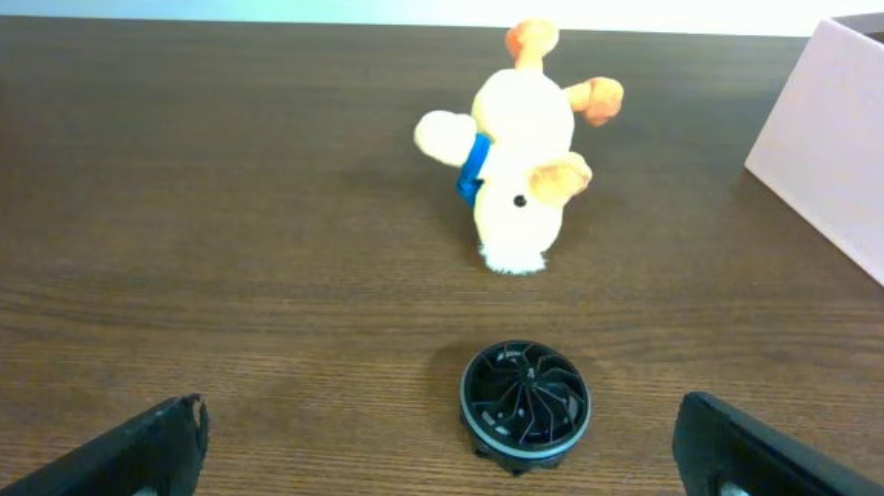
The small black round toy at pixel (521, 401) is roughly 5.0 centimeters across.
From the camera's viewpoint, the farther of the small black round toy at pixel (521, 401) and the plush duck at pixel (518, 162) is the plush duck.
